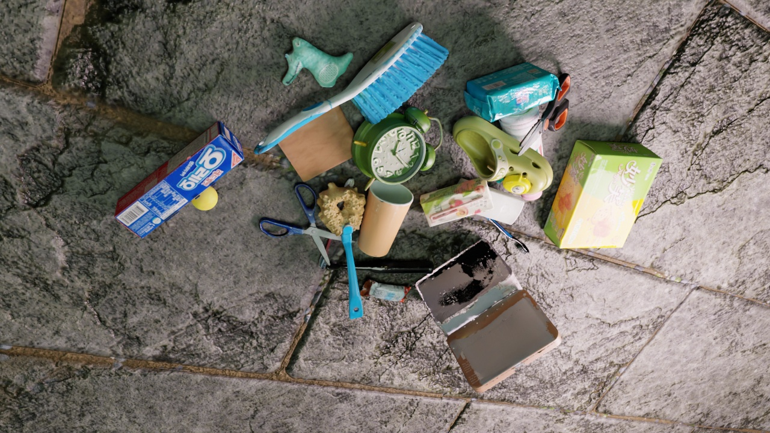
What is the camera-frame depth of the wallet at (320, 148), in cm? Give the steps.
Opposite edges: (290, 164), (351, 128)
True size across the line of sight ≈ 11.3 cm
Apparent size = √((351 - 290)² + (164 - 128)²) = 71 px
Focal length ≈ 550 px
Depth = focal length · true size / apparent size = 550 · 11.3 / 71 = 87.5 cm
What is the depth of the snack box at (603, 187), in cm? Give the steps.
Opposite edges: (622, 142), (581, 248)
True size across the line of sight ≈ 22.3 cm
Apparent size = √((622 - 581)² + (248 - 142)²) = 114 px
Depth = focal length · true size / apparent size = 550 · 22.3 / 114 = 107.6 cm
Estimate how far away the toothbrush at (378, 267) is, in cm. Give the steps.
Opposite edges: (324, 266), (433, 266)
True size across the line of sight ≈ 20.8 cm
Apparent size = 433 - 324 = 109 px
Depth = focal length · true size / apparent size = 550 · 20.8 / 109 = 105.0 cm
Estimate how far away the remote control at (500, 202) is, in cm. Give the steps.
Opposite edges: (475, 213), (524, 202)
True size across the line of sight ≈ 9.4 cm
Apparent size = √((524 - 475)² + (213 - 202)²) = 50 px
Depth = focal length · true size / apparent size = 550 · 9.4 / 50 = 103.4 cm
